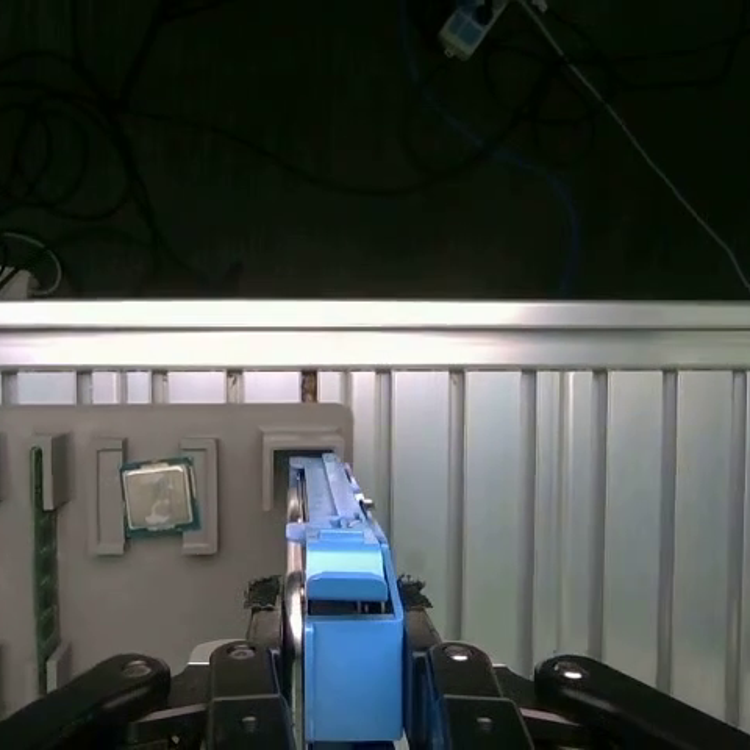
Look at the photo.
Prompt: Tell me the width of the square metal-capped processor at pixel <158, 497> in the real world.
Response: 1.4 inches

